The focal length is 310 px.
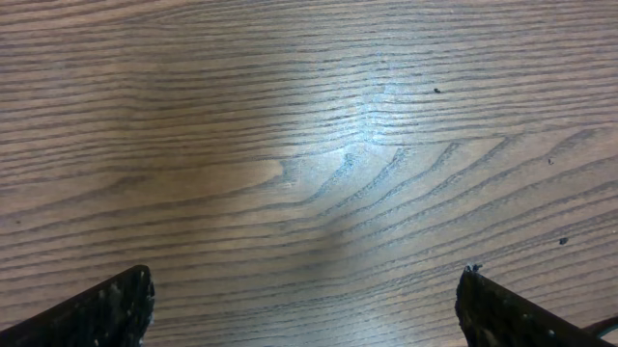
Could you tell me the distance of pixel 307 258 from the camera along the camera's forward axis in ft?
0.593

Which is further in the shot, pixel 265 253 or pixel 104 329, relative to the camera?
pixel 265 253

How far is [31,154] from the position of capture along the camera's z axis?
0.544ft

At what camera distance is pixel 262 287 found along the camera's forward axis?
0.180m

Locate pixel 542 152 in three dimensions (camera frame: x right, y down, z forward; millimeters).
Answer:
(139, -13, 186)

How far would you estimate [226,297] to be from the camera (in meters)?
0.179

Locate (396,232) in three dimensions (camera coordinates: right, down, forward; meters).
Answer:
(0.051, 0.034, 0.183)

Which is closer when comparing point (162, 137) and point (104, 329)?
point (104, 329)

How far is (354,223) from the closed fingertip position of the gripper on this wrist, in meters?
0.090

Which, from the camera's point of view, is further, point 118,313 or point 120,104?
point 120,104

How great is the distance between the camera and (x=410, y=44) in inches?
6.92

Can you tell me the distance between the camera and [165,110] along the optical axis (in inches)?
6.65

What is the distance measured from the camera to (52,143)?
0.544ft

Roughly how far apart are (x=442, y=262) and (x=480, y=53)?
124 millimetres

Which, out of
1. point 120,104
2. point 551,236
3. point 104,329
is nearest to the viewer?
point 104,329

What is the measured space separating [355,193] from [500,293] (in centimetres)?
10.7

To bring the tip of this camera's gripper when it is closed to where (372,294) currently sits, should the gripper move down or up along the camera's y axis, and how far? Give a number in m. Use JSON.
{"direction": "down", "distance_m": 0.037}

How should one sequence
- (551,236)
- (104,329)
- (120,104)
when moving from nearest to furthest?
(104,329), (120,104), (551,236)

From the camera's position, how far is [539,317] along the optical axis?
0.216 ft

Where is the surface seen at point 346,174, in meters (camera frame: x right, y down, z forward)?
(0.021, 0.000, 0.179)

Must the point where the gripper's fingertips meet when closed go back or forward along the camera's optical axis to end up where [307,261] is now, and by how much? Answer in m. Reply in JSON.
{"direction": "forward", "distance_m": 0.086}

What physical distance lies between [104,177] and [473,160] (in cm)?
20.8

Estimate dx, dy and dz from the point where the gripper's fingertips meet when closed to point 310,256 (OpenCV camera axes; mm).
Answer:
(1, 14, 86)

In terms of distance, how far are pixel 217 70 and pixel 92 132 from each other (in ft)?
0.246

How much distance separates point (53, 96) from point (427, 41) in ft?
0.673

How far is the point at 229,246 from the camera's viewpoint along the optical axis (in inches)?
6.96

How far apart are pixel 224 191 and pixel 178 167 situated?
0.028 m
